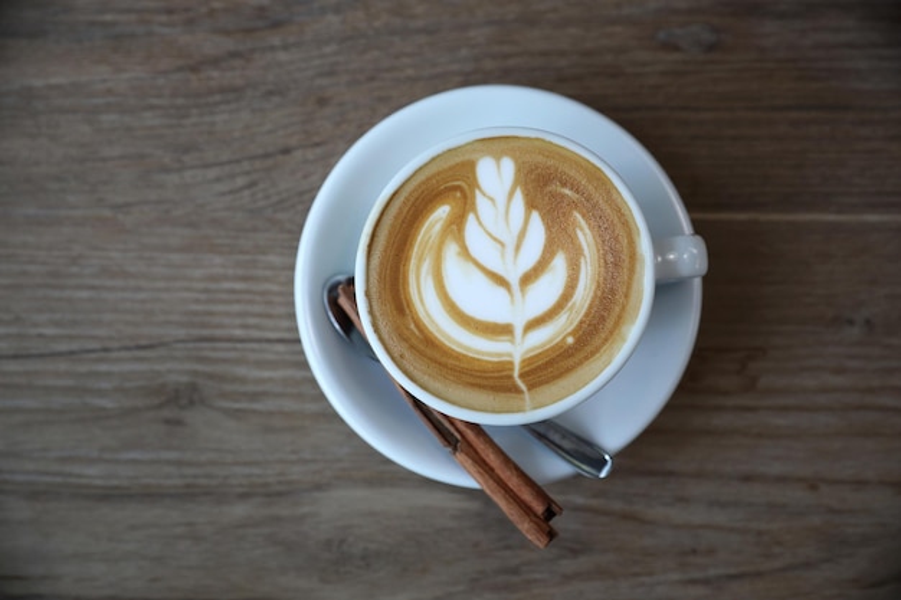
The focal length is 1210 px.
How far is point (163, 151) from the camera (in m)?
0.519
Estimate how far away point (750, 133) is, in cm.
51.5
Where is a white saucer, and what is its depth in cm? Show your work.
Pixel: (340, 249)
Edges: (305, 223), (691, 347)
Apparent size = √((691 - 305)² + (347 - 223)²) = 405 px
True size ≈ 15.5 cm
Distance = focal length · true size / apparent size = 1210 · 15.5 / 405 = 46.3 cm
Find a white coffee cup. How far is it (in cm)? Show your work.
Pixel: (651, 275)
Edges: (360, 312), (705, 255)
Apparent size = √((705 - 360)² + (312 - 255)²) = 350 px
True size ≈ 12.4 cm
Distance = focal length · true size / apparent size = 1210 · 12.4 / 350 = 42.9 cm
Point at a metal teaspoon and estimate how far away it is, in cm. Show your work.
Pixel: (539, 430)
Edges: (323, 295), (608, 471)
Apparent size = √((608 - 323)² + (471 - 295)²) = 335 px
True size ≈ 12.7 cm
Distance = focal length · true size / apparent size = 1210 · 12.7 / 335 = 45.9 cm
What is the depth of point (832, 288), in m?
0.509
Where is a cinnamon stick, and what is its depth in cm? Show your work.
Pixel: (480, 458)
Edges: (338, 288), (551, 538)
Apparent size = √((551 - 338)² + (538 - 288)²) = 328 px
True size ≈ 12.2 cm
Distance = focal length · true size / apparent size = 1210 · 12.2 / 328 = 45.0 cm
